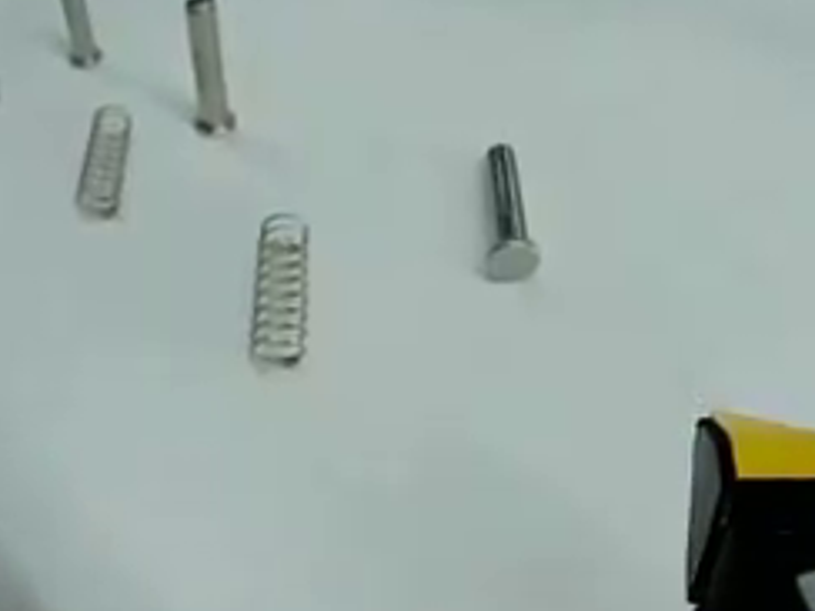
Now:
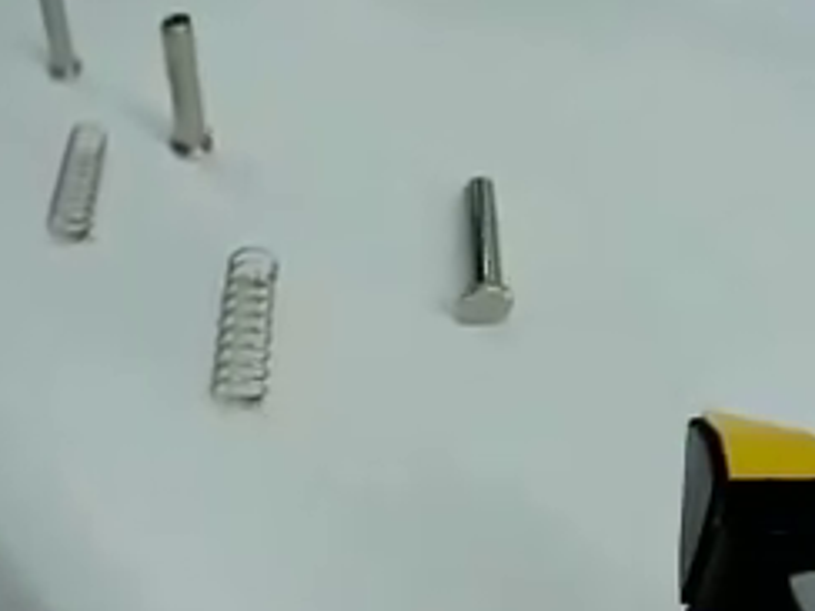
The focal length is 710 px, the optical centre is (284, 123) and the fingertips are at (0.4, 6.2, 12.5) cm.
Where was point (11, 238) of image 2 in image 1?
[38, 218]
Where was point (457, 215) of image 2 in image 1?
[480, 179]
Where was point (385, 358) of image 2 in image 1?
[416, 318]
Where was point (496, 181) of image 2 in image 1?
[516, 148]
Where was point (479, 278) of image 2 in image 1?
[505, 235]
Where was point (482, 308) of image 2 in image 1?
[510, 264]
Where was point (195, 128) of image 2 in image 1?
[218, 107]
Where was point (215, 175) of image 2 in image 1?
[239, 151]
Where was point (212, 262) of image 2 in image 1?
[244, 227]
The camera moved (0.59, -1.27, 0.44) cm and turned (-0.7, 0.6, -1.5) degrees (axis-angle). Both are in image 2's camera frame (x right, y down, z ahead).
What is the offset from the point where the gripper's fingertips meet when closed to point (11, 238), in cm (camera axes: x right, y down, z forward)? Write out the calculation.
Same point in image 1: (38, 218)
Lens distortion: too large to triangulate
Estimated depth ≈ 24.8 cm
Right of the camera ≈ -10.2 cm
Down from the camera ≈ 4.3 cm
Offset = (right, down, depth) - fingertips = (-10.2, 4.3, 24.8) - (0.4, 6.2, 12.5) = (-10.6, -1.9, 12.3) cm
If I closed now, would that point be between the fingertips? no
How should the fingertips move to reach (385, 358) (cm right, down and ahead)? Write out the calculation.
Same point in image 1: (416, 318)
Lens distortion: too large to triangulate
Estimated depth ≈ 20.2 cm
Right of the camera ≈ 3.0 cm
Down from the camera ≈ 7.0 cm
Offset = (right, down, depth) - fingertips = (3.0, 7.0, 20.2) - (0.4, 6.2, 12.5) = (2.6, 0.8, 7.7) cm
If I closed now, would that point be between the fingertips? no
